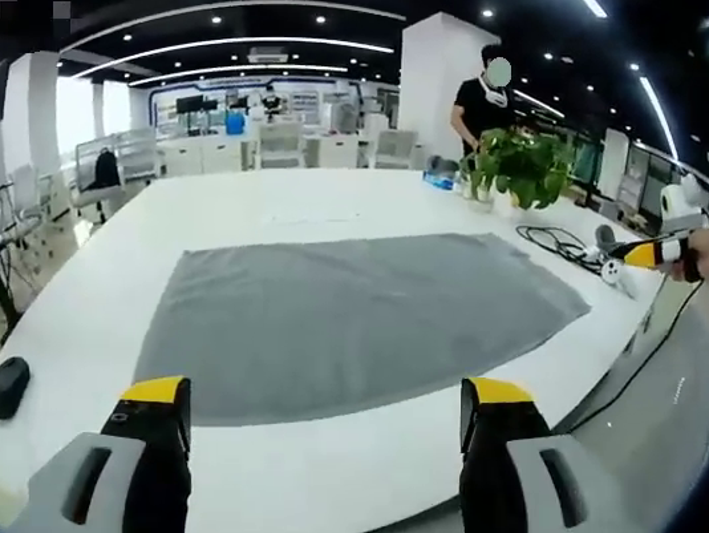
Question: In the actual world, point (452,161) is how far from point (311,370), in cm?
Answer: 99.6 centimeters

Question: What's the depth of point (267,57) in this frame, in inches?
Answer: 191.5 inches

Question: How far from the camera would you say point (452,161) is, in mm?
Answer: 1009 millimeters

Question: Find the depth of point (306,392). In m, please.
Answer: 0.250 meters

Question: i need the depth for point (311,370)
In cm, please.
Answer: 27.4 centimeters

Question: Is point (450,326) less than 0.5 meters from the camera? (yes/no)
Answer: yes

